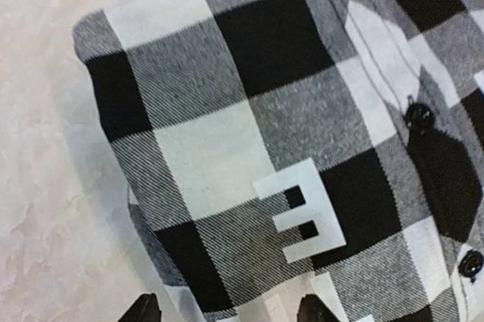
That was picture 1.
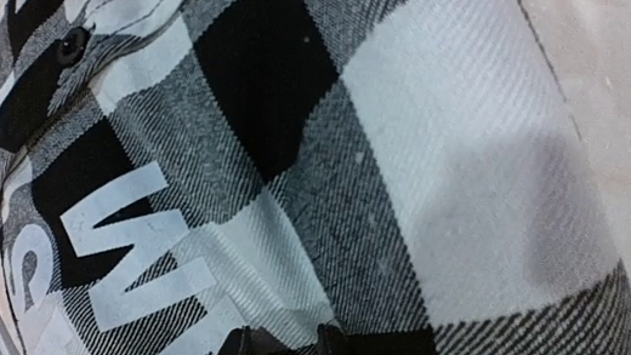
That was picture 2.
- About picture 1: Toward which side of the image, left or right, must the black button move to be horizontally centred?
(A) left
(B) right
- (A)
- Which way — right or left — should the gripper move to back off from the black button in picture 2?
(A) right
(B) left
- (A)
